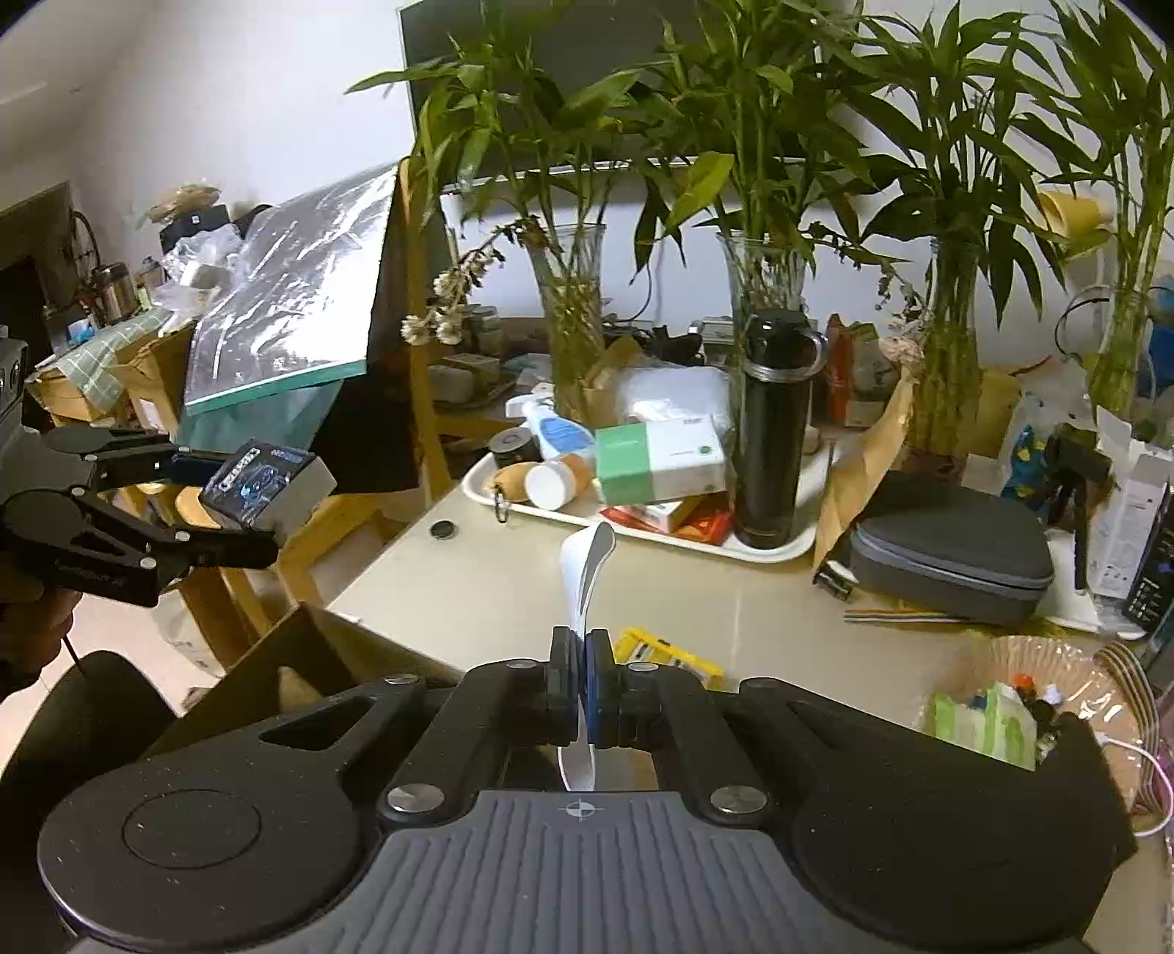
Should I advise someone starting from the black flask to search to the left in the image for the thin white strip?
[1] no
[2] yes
2
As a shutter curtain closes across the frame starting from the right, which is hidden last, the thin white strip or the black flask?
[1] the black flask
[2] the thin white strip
2
